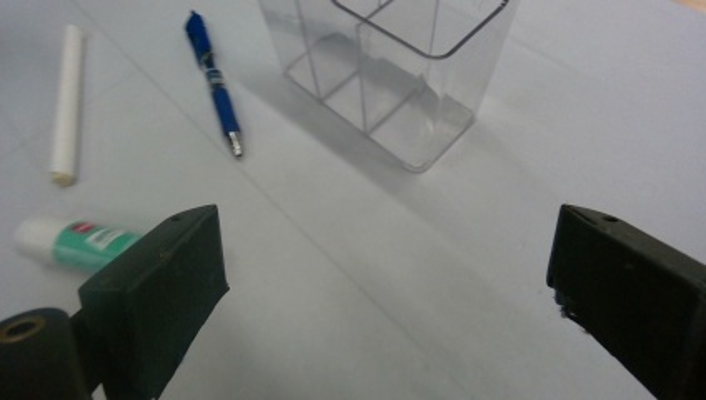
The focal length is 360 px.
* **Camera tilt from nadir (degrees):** 26
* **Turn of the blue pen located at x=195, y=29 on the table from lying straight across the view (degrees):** 65
